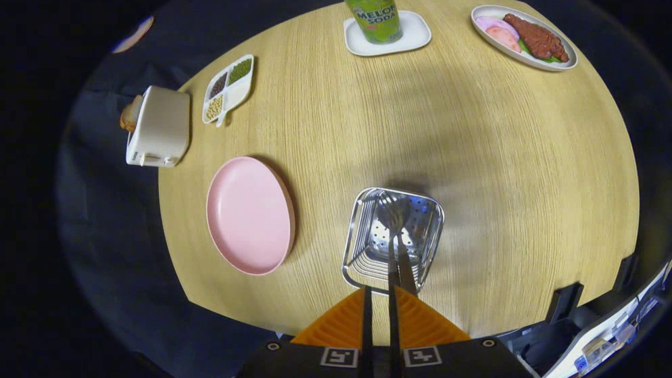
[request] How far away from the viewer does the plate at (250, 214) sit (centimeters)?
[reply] 35.4 cm.
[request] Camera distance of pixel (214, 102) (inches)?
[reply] I'd say 16.2 in.
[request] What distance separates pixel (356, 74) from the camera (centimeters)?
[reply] Its depth is about 29.4 cm.
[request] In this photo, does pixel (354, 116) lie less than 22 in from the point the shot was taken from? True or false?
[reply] true
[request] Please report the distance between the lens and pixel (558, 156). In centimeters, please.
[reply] Estimated at 17.3 cm.
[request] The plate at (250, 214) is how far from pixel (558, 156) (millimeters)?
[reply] Estimated: 475 mm.
